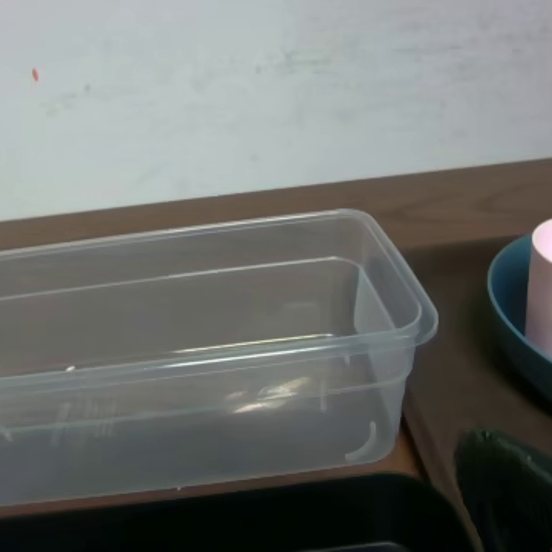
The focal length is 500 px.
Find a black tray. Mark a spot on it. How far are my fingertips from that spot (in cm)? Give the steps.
Where the fingertips would meet: pixel (216, 453), depth ≈ 9.5 cm
Black tray: pixel (373, 512), depth ≈ 23.1 cm
Forward = object depth - fingertip depth = 23.1 - 9.5 = 13.6 cm
Right of the fingertips ≈ 7.2 cm
Down from the fingertips ≈ 7.6 cm
Total distance = sqrt(forward^2 + right^2 + down^2) = sqrt(13.6^2 + 7.2^2 + 7.6^2) = 17.2 cm
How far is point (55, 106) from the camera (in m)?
0.555
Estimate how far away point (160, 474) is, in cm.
26.9
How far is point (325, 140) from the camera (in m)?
0.575
